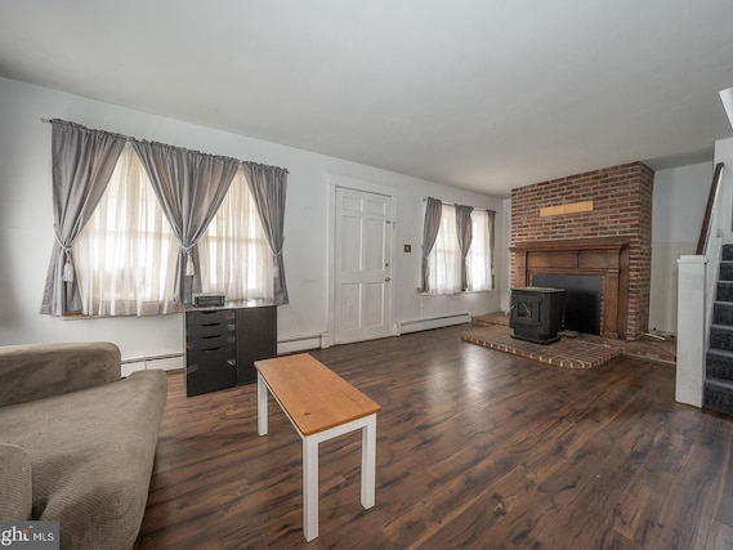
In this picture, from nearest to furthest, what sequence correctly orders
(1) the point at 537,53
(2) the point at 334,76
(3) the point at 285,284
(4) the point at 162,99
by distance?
1. (1) the point at 537,53
2. (2) the point at 334,76
3. (4) the point at 162,99
4. (3) the point at 285,284

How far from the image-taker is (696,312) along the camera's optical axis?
2193 millimetres

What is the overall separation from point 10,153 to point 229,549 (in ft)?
10.8

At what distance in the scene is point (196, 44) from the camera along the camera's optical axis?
1.96 metres

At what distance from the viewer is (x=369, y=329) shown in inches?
171

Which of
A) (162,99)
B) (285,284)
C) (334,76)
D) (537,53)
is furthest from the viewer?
(285,284)

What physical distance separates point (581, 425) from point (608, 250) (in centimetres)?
309

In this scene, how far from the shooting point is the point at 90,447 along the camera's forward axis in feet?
3.78

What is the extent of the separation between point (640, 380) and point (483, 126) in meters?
2.89

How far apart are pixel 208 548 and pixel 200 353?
5.46ft

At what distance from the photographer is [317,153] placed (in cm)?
385

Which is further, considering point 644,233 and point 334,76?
point 644,233

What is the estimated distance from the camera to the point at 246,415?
224 cm

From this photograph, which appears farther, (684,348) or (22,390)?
(684,348)

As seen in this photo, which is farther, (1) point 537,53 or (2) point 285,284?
(2) point 285,284

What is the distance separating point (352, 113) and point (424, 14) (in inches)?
48.3

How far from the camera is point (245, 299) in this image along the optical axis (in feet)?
11.1

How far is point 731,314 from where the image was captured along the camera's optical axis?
241cm

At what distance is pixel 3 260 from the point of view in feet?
8.22

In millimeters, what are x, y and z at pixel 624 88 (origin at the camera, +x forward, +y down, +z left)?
(2214, -1456, -2018)

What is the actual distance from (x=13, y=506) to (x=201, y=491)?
828mm

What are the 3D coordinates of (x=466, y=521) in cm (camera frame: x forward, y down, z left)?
(127, 107, -44)

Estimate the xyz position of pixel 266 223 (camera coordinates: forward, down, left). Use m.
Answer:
(3.45, -0.58, 1.12)
